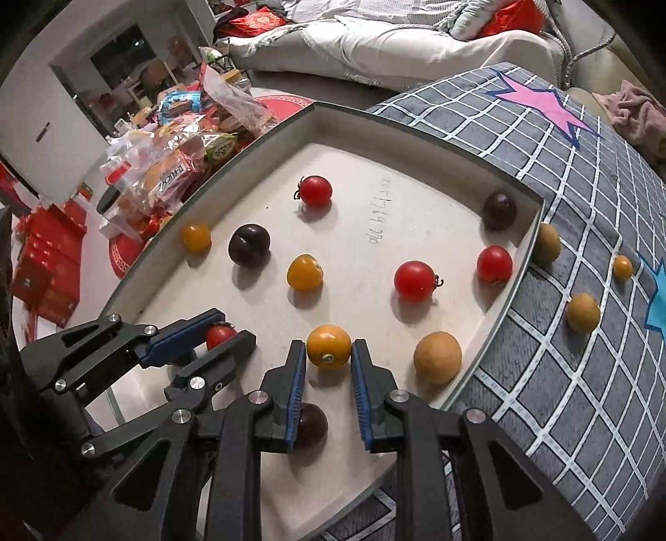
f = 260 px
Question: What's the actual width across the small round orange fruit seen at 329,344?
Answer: 2.1 centimeters

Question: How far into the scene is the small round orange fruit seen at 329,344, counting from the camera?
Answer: 11.5 centimeters

